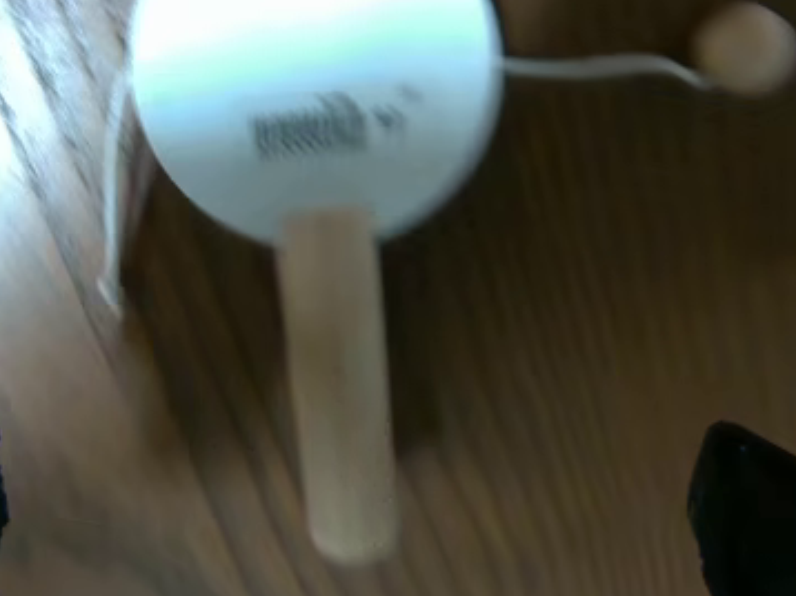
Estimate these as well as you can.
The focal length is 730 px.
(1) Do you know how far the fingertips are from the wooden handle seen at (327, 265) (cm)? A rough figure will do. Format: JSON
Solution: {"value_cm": 3}
